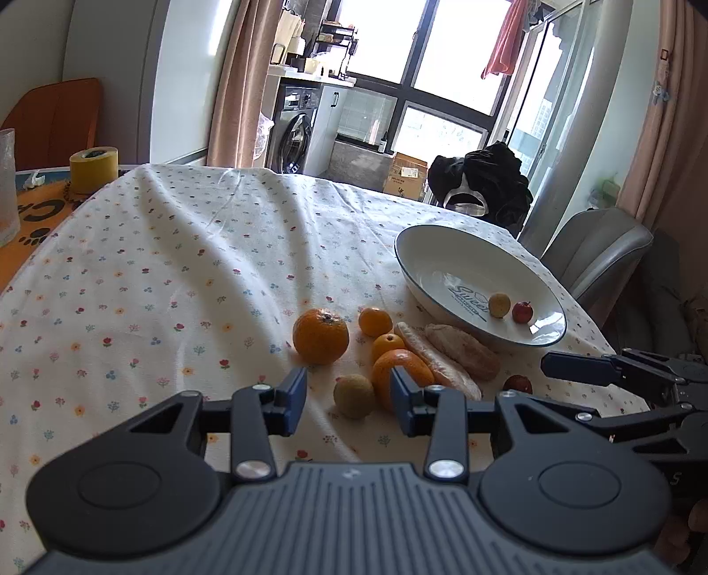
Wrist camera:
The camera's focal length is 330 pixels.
In the camera image, which one lacks the other on its right side: the small red fruit at (522,312) or the smaller glossy orange fruit at (375,322)?
[A] the small red fruit
[B] the smaller glossy orange fruit
A
Turning the image 90 degrees clockwise, in which half would the small red fruit at (522,312) land, bottom or top?
[A] top
[B] bottom
B
